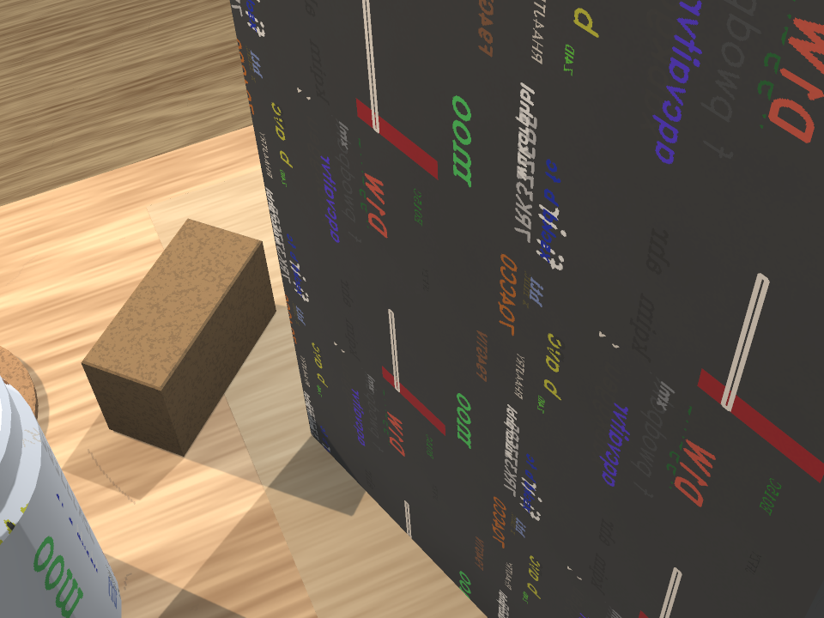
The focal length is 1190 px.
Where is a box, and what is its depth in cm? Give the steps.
Position in the image: (182, 336)
Edges: (118, 432), (243, 235)
Span in pixels = sqrt((243 - 118)**2 + (432 - 235)**2) = 233 px
Physical span ~ 9.3 cm
Depth = focal length * physical span / span in pixels = 1190 * 9.3 / 233 = 47.5 cm
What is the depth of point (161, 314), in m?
0.460
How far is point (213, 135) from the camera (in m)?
1.991
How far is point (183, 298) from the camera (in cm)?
46.4
